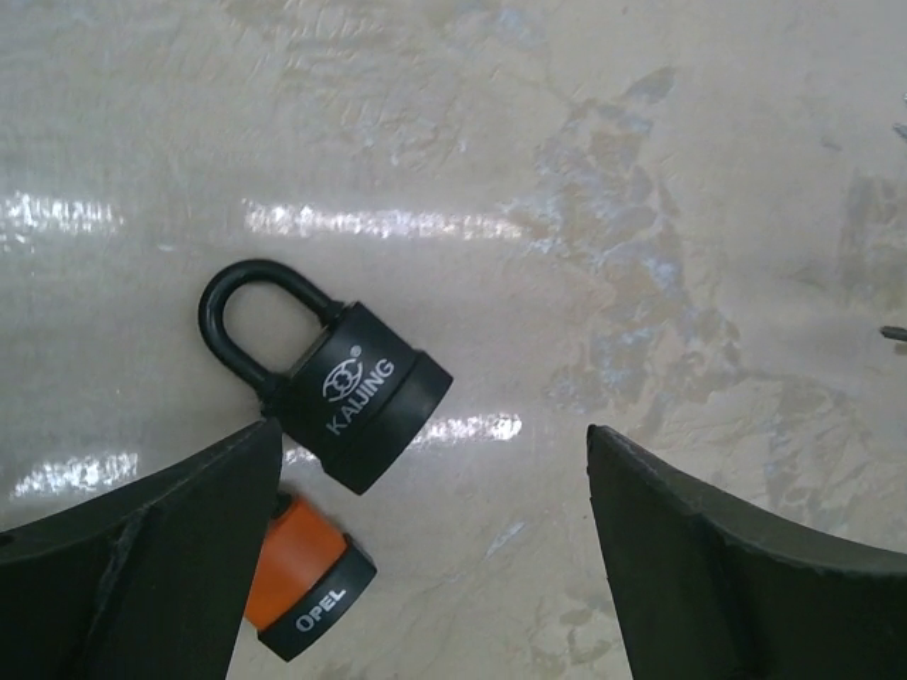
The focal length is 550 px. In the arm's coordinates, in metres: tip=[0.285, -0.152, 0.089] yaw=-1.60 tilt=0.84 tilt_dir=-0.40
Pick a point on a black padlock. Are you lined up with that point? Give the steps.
Black padlock: at (360, 393)
Where the gripper would land, going straight down: (382, 402)
Error right in the picture ≈ -0.007 m
Error up in the picture ≈ 0.004 m
Picture right, in the arm's axes = (cos(yaw), sin(yaw)) = (cos(-1.60), sin(-1.60)) = (-0.029, -1.000)
Picture up, in the arm's axes = (-sin(yaw), cos(yaw)) = (1.000, -0.029)
Move = error right × picture right + error up × picture up = -0.007 × (-0.029, -1.000) + 0.004 × (1.000, -0.029) = (0.004, 0.007) m
New position = tip + move = (0.285, -0.152) + (0.004, 0.007) = (0.289, -0.145) m
Length of the move = √(0.004² + 0.007²) = 0.008 m
Lined up (within 0.02 m)? 0.008 < 0.02, so yes
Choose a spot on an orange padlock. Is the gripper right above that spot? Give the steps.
Orange padlock: at (313, 573)
Where the gripper would land, going straight down: (382, 402)
Error right in the picture ≈ -0.024 m
Error up in the picture ≈ -0.062 m
Picture right, in the arm's axes = (cos(yaw), sin(yaw)) = (cos(-1.60), sin(-1.60)) = (-0.029, -1.000)
Picture up, in the arm's axes = (-sin(yaw), cos(yaw)) = (1.000, -0.029)
Move = error right × picture right + error up × picture up = -0.024 × (-0.029, -1.000) + (-0.062) × (1.000, -0.029) = (-0.061, 0.026) m
New position = tip + move = (0.285, -0.152) + (-0.061, 0.026) = (0.224, -0.126) m
Length of the move = √((-0.061)² + 0.026²) = 0.066 m
Lined up (within 0.02 m)? 0.066 ≥ 0.02, so no
